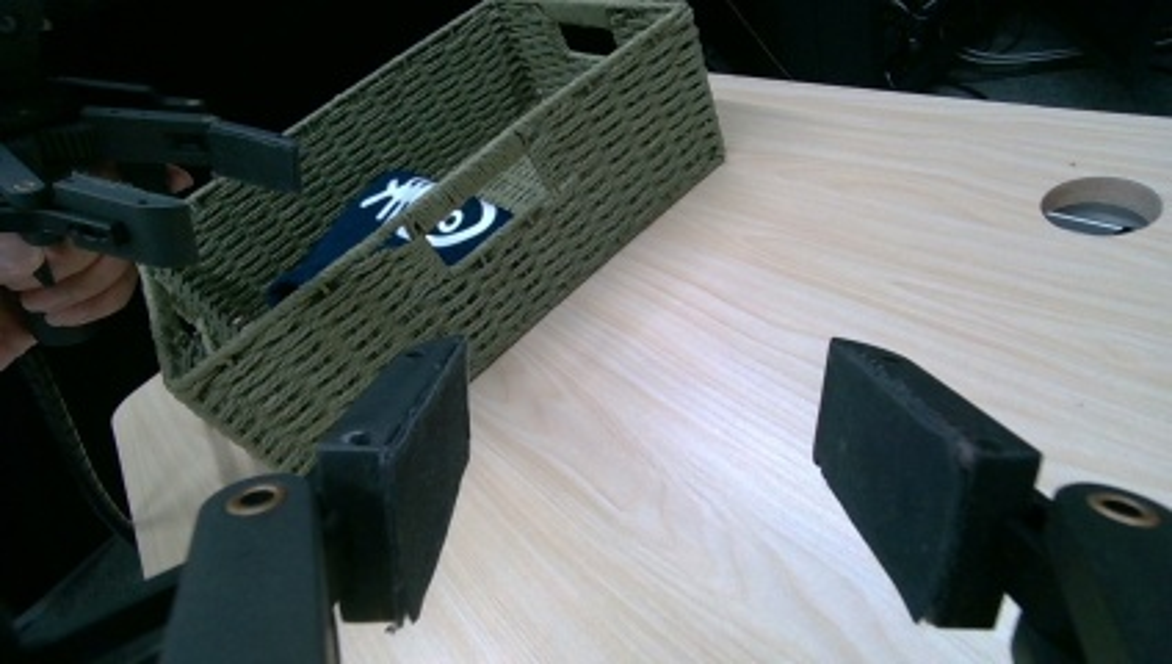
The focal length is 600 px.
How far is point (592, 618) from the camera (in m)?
0.270
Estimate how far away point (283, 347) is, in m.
0.316
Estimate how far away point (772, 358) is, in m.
0.329
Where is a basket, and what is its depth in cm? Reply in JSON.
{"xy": [554, 131], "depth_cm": 36.8}
